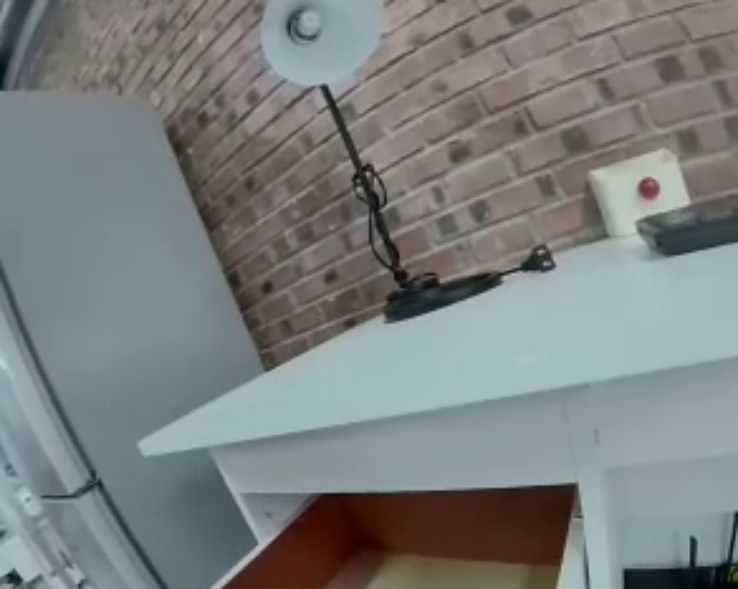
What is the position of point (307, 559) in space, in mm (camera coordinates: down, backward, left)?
(256, -311, 59)

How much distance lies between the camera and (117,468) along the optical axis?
52.3 cm

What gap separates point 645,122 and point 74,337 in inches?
38.99

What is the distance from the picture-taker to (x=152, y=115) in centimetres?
90.4

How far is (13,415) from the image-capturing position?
493 mm

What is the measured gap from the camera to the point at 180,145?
99.3cm

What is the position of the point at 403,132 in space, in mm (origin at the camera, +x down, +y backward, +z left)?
(-304, -735, -65)

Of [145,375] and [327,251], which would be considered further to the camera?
[327,251]

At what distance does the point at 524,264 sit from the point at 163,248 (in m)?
0.720

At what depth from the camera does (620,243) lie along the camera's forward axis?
418 millimetres

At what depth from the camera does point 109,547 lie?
1.456 ft

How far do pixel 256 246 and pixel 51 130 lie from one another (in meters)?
0.520

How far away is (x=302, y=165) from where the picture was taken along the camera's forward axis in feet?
2.760

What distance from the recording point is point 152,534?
51.6 cm

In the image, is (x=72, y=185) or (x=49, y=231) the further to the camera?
(x=72, y=185)

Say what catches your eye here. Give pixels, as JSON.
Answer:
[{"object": "lamp", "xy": [327, 21]}]

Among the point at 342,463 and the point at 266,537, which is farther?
the point at 266,537

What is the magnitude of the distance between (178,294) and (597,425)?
31.78 inches
